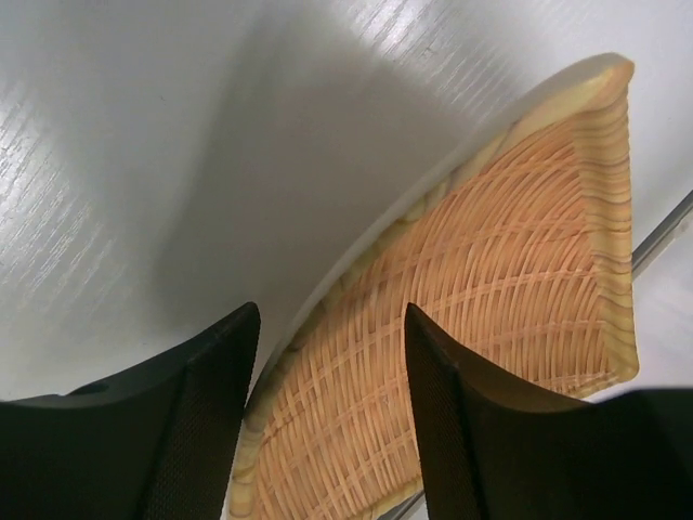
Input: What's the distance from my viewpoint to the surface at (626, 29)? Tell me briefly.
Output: The surface at (626, 29) lies at roughly 0.168 meters from the camera.
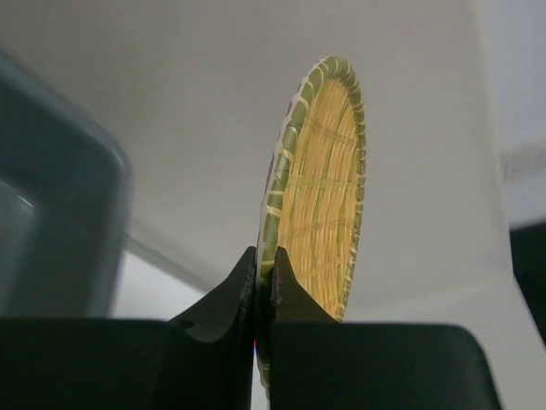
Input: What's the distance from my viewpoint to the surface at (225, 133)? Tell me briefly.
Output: The surface at (225, 133) lies at roughly 0.419 meters from the camera.
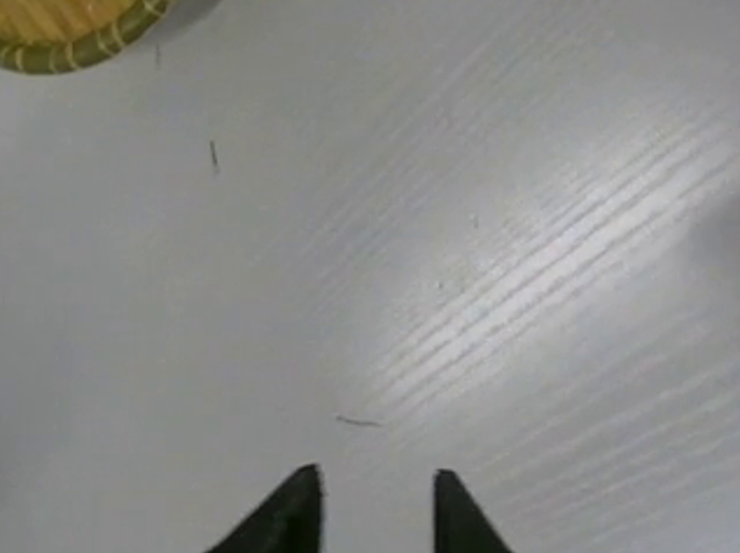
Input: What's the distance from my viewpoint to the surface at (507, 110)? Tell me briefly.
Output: The surface at (507, 110) lies at roughly 0.244 meters from the camera.
